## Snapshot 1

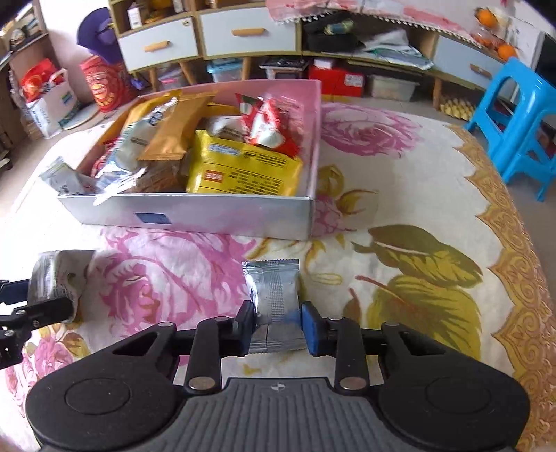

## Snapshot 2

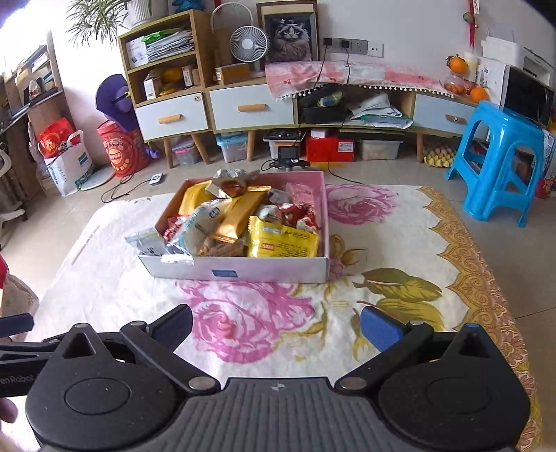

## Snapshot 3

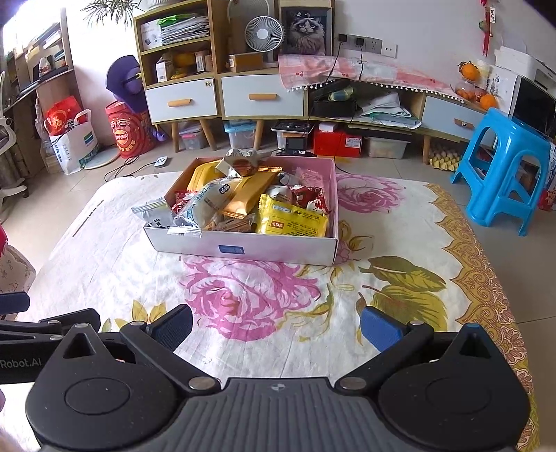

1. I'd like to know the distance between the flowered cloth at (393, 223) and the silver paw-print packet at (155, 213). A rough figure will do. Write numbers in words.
Thirty-four centimetres
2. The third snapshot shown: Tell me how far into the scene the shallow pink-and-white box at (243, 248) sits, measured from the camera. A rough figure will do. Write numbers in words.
Thirty-one centimetres
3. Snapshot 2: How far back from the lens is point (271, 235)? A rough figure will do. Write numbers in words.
Thirty-one centimetres
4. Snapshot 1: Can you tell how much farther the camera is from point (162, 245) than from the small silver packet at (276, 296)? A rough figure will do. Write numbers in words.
Six centimetres
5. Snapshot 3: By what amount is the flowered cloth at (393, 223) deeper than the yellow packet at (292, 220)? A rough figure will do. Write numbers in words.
Six centimetres
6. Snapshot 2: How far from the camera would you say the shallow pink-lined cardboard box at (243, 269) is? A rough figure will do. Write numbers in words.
Thirty-one centimetres
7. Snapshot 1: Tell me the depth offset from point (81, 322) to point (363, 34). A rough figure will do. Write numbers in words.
Fifty-six centimetres
